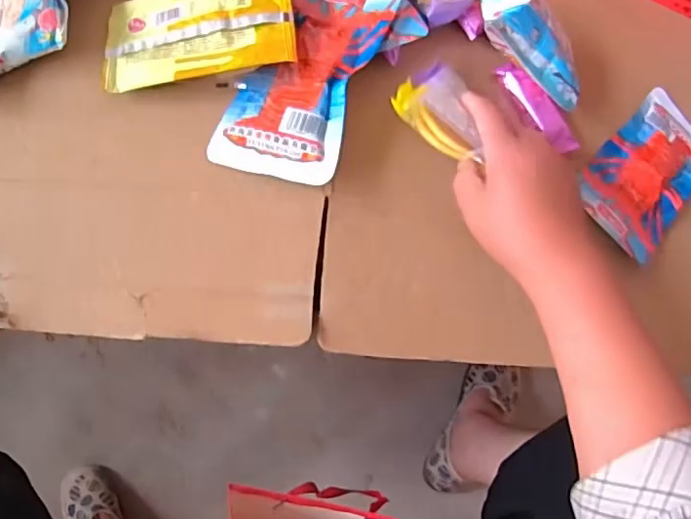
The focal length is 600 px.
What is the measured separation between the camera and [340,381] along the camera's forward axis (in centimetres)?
88.3

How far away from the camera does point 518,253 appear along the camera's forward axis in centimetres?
38.4

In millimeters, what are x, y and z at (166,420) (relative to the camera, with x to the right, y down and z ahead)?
(-262, 231, 829)

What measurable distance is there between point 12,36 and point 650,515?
55.8cm

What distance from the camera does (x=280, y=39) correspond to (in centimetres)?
44.3

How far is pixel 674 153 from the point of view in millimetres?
532

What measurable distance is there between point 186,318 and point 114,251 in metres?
0.074

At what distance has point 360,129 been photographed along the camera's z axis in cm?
46.5

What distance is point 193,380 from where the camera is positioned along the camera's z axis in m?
0.849

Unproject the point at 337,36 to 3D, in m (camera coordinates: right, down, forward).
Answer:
(-0.007, -0.182, 0.467)

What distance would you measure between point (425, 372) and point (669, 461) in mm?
619

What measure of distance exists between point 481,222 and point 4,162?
0.362m

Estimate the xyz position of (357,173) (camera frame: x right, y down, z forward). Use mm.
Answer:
(9, -66, 460)

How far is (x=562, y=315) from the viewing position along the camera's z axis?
36.3cm

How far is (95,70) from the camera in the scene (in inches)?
17.16

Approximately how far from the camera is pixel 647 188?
20.18 inches
